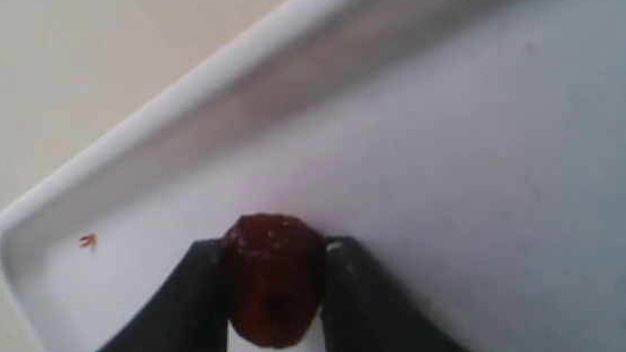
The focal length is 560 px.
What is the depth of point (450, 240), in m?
0.106
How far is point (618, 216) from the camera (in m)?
0.089
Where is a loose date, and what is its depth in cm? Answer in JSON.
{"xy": [272, 279], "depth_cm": 11.1}
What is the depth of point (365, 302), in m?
0.088
